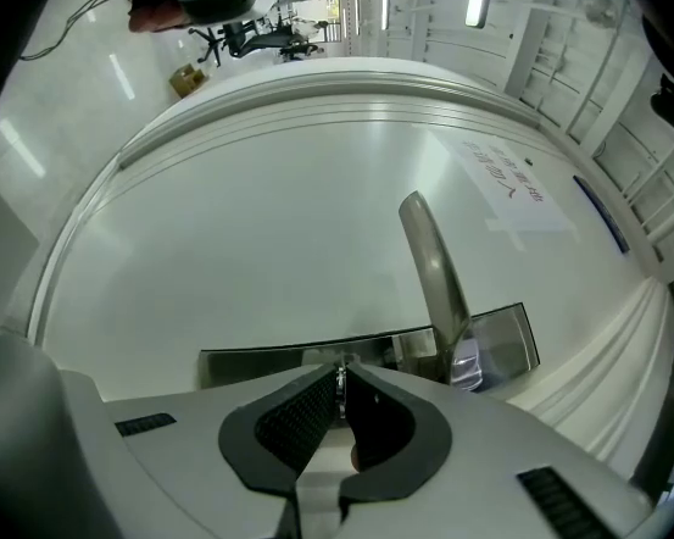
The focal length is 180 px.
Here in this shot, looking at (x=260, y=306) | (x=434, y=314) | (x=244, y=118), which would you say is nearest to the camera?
(x=434, y=314)

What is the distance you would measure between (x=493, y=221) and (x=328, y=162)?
0.848 feet

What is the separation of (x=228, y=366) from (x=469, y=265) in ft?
0.883

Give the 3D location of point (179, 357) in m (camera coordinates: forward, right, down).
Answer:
(0.144, -0.164, 0.091)

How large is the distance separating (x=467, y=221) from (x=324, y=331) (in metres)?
0.224

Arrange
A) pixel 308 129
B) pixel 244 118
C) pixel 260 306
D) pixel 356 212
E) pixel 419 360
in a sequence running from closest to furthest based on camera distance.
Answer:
pixel 419 360
pixel 260 306
pixel 356 212
pixel 308 129
pixel 244 118

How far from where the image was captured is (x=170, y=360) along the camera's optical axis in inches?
5.61

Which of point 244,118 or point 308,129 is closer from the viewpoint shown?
point 308,129

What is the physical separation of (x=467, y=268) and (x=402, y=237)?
0.267ft

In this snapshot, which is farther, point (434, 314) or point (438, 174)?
point (438, 174)

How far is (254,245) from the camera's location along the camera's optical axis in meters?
0.202

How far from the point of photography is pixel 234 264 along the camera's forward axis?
192mm

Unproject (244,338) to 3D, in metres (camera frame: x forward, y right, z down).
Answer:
(0.155, -0.087, 0.064)

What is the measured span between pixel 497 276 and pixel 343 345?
193mm

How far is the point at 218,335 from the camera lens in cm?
15.6

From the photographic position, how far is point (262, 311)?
0.167 meters

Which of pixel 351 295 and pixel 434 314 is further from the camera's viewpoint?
pixel 351 295

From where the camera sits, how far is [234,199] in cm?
24.2

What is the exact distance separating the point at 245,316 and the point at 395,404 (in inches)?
5.97

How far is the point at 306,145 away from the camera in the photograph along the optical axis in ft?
0.969

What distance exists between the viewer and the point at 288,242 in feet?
0.663

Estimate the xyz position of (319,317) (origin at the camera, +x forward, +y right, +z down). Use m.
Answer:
(0.163, -0.015, 0.044)

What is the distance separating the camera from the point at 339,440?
10.6 cm
